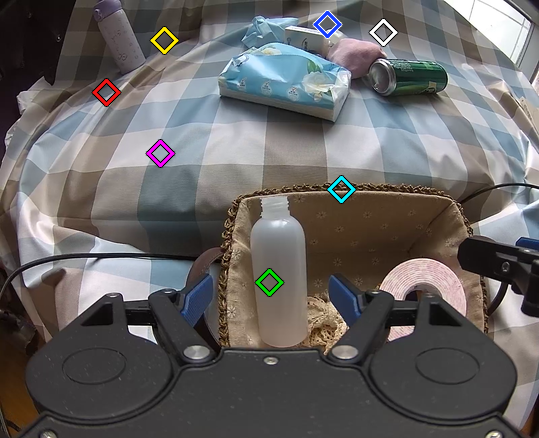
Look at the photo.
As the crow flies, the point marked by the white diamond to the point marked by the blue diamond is 14cm.
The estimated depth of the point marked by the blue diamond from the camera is 40cm.
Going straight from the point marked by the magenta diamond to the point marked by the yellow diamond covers 39cm.
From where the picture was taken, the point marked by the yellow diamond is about 42cm away.
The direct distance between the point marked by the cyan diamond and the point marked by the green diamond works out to 10cm.
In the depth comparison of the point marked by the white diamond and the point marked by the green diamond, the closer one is the point marked by the green diamond.
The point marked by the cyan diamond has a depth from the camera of 21cm.
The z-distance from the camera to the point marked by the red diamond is 35cm.
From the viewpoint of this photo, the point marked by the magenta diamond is 25cm away.
